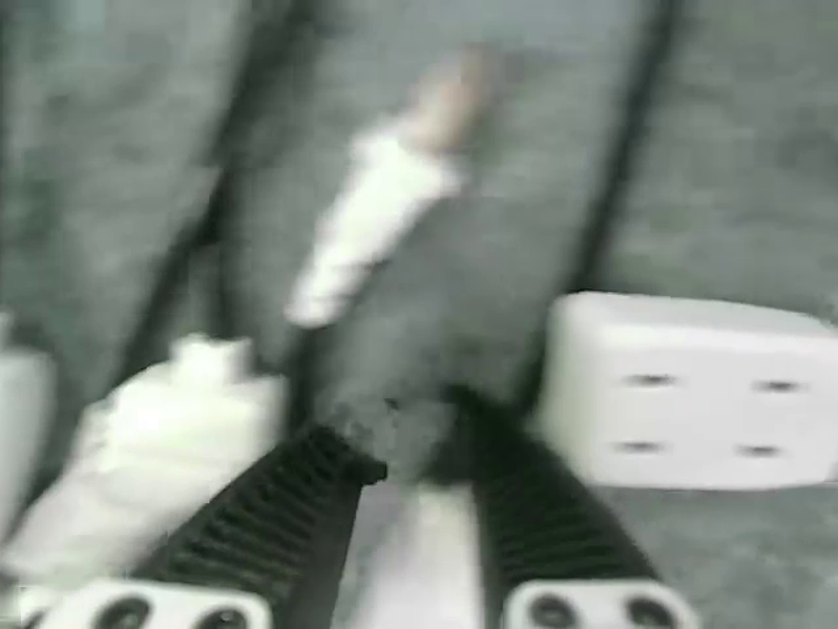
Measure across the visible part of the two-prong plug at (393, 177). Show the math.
Actual size ≈ 4.9 cm
Edges: (294, 281), (489, 77)
Size in pixels = √((489 - 294)² + (281 - 77)²) = 282 px
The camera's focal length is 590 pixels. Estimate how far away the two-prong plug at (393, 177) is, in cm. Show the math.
Depth = focal length × actual size / size in pixels = 590 × 4.9 / 282 = 10.3 cm
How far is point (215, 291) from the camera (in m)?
0.11
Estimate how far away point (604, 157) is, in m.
0.10
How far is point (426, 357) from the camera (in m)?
0.11
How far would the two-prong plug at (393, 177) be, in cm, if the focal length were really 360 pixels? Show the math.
Depth = focal length × actual size / size in pixels = 360 × 4.9 / 282 = 6.3 cm
